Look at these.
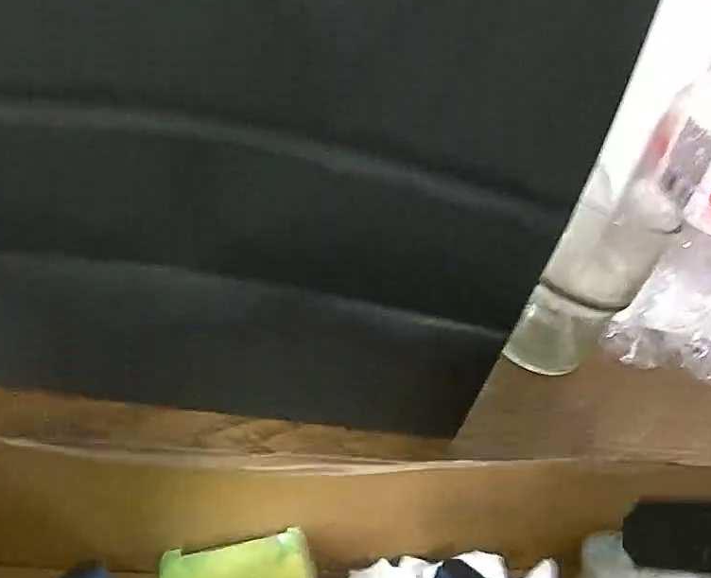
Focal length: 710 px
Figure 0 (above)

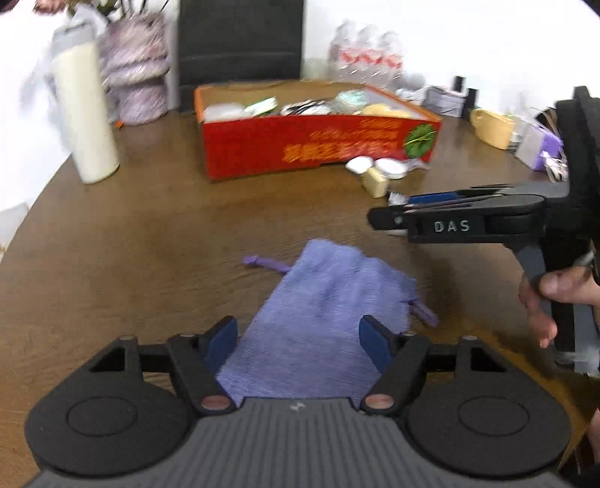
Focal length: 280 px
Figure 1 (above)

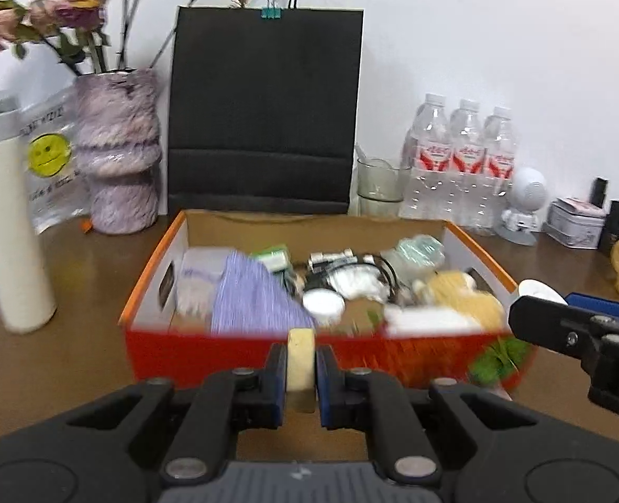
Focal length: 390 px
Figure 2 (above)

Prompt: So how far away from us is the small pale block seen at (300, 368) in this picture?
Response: About 12.6cm

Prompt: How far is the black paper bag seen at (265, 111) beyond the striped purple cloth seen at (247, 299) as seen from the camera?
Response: About 14.9cm

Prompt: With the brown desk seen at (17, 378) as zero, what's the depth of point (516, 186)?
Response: About 34.3cm

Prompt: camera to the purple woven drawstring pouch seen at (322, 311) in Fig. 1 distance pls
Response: About 17.8cm

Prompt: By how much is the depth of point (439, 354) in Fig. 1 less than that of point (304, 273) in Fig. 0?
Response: 18.4cm

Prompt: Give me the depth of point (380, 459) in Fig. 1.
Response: About 4.1cm

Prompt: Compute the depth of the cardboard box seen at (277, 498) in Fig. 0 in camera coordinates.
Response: About 21.0cm

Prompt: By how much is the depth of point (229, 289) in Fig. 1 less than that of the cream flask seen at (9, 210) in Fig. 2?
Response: 7.8cm

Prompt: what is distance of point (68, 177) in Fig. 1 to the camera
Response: About 31.0cm

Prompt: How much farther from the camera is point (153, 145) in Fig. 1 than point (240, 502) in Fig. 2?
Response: 32.6cm

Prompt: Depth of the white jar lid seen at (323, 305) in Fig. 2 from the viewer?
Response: About 37.8cm

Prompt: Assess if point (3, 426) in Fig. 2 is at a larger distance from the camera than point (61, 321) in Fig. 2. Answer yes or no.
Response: No

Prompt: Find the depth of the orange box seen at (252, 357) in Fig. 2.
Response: About 24.7cm

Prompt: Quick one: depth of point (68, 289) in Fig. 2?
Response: About 38.7cm

